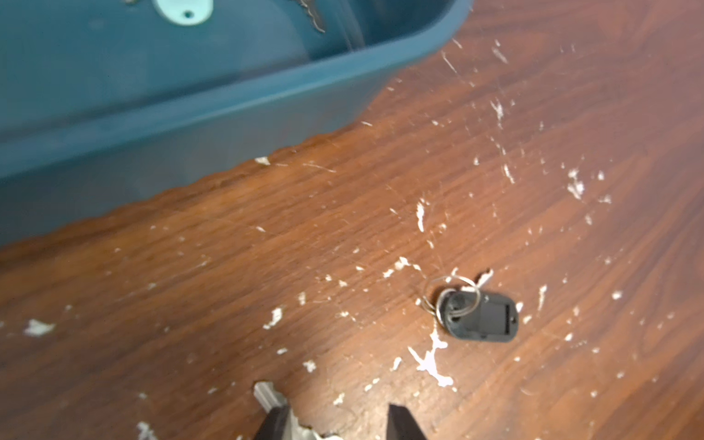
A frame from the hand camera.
Which object has the greater depth, the spot at pixel (462, 80) or the black-fob key near (481, 317)? Tell me briefly.
I'd go with the spot at pixel (462, 80).
Could you estimate how far the spot at pixel (24, 38) is from the camera? Roughly is fine. Tell me briefly.
11 centimeters from the camera.
In this picture, how far from the camera is the spot at pixel (255, 353)? Roughly is fine. Tell me briefly.
The depth is 12 centimeters.
